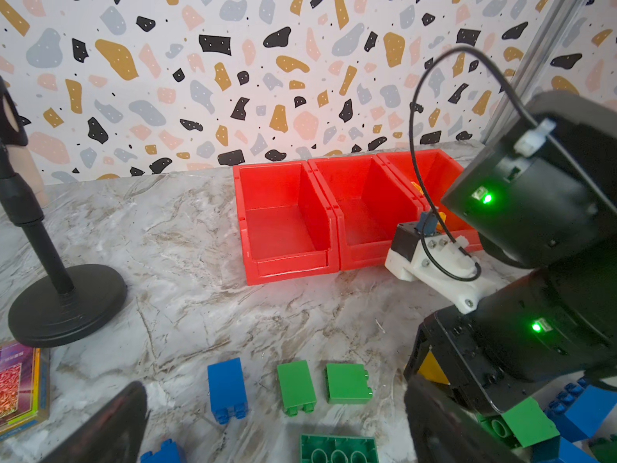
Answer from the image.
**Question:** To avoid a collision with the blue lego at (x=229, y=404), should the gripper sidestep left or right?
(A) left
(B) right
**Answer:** B

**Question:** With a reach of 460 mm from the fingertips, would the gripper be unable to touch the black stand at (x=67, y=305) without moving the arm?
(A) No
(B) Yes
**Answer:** A

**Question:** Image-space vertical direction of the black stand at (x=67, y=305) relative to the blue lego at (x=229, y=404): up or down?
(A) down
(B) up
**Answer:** B

